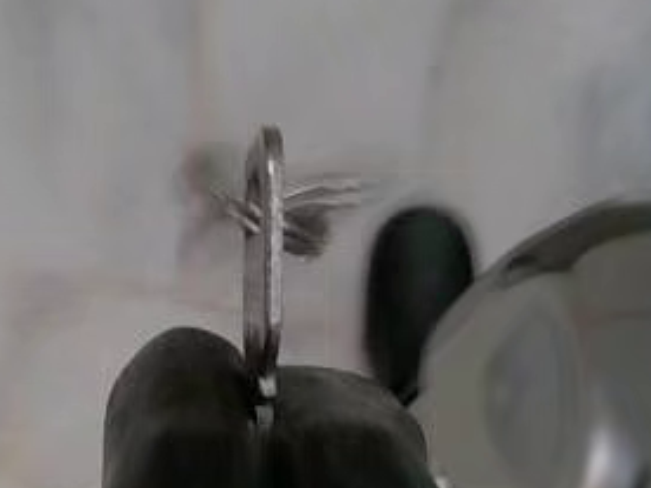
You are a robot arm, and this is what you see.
Question: Estimate the camera's range to the surface at (251, 392). [cm]
Answer: 8.6

Question: Please give distance of the surface at (140, 274) from the surface at (411, 81). [cm]
Answer: 21.5

Question: Length of the straight line joining the surface at (409, 277) and the surface at (413, 291)? [cm]
Answer: 1.0

Question: Work out how far the surface at (409, 277) is from the camera's viewpoint. [cm]
Answer: 62.0

